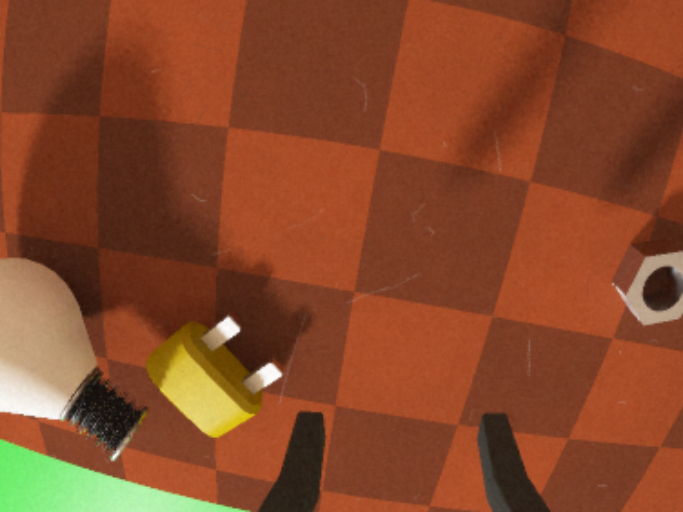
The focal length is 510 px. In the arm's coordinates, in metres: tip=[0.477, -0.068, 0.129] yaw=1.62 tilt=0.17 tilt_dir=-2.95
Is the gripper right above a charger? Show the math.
Charger: pixel (209, 376)
Spot straight below the gripper: (402, 350)
Gap right in the picture ≈ -0.067 m
Gap up in the picture ≈ -0.002 m
Picture right, in the arm's axes = (cos(yaw), sin(yaw)) = (cos(1.62), sin(1.62)) = (-0.049, 0.999)
Picture up, in the arm's axes = (-sin(yaw), cos(yaw)) = (-0.999, -0.049)
Move = gap right * picture right + gap up * picture up = -0.067 * (-0.049, 0.999) + (-0.002) * (-0.999, -0.049) = (0.005, -0.067) m
Target = tip + move = (0.477, -0.068) + (0.005, -0.067) = (0.482, -0.135) m
Length of the move = sqrt(0.005^2 + (-0.067)^2) = 0.067 m
Lined up (within 0.02 m)? 0.067 >= 0.02, so no
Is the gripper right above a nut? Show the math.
Nut: pixel (671, 287)
Spot straight below the gripper: (402, 350)
Gap right in the picture ≈ 0.097 m
Gap up in the picture ≈ 0.030 m
Picture right, in the arm's axes = (cos(yaw), sin(yaw)) = (cos(1.62), sin(1.62)) = (-0.049, 0.999)
Picture up, in the arm's axes = (-sin(yaw), cos(yaw)) = (-0.999, -0.049)
Move = gap right * picture right + gap up * picture up = 0.097 * (-0.049, 0.999) + 0.030 * (-0.999, -0.049) = (-0.035, 0.095) m
Target = tip + move = (0.477, -0.068) + (-0.035, 0.095) = (0.442, 0.027) m
Length of the move = sqrt((-0.035)^2 + 0.095^2) = 0.101 m
Lined up (within 0.02 m)? 0.101 >= 0.02, so no
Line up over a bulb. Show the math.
Bulb: pixel (33, 351)
Spot straight below the gripper: (402, 350)
Gap right in the picture ≈ -0.120 m
Gap up in the picture ≈ 0.020 m
Picture right, in the arm's axes = (cos(yaw), sin(yaw)) = (cos(1.62), sin(1.62)) = (-0.049, 0.999)
Picture up, in the arm's axes = (-sin(yaw), cos(yaw)) = (-0.999, -0.049)
Move = gap right * picture right + gap up * picture up = -0.120 * (-0.049, 0.999) + 0.020 * (-0.999, -0.049) = (-0.014, -0.121) m
Target = tip + move = (0.477, -0.068) + (-0.014, -0.121) = (0.463, -0.189) m
Length of the move = sqrt((-0.014)^2 + (-0.121)^2) = 0.122 m
Lined up already (within 0.02 m)? 0.122 >= 0.02, so no
